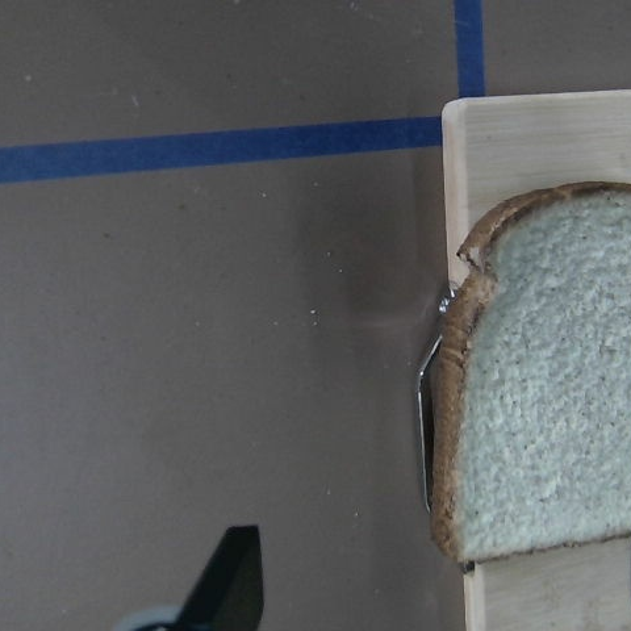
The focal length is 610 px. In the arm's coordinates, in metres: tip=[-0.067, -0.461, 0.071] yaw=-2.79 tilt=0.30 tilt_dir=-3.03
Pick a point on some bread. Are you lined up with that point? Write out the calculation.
Bread: pixel (580, 325)
Spot straight below the gripper: (372, 436)
Gap right in the image ≈ 0.070 m
Gap up in the image ≈ 0.042 m
Image right, in the arm's axes = (cos(yaw), sin(yaw)) = (cos(-2.79), sin(-2.79)) = (-0.939, -0.344)
Image up, in the arm's axes = (-sin(yaw), cos(yaw)) = (0.344, -0.939)
Move = gap right * image right + gap up * image up = 0.070 * (-0.939, -0.344) + 0.042 * (0.344, -0.939) = (-0.051, -0.064) m
Goal = tip + move = (-0.067, -0.461) + (-0.051, -0.064) = (-0.118, -0.525) m
Distance to move = sqrt((-0.051)^2 + (-0.064)^2) = 0.082 m
Lined up (within 0.02 m)? 0.082 >= 0.02, so no
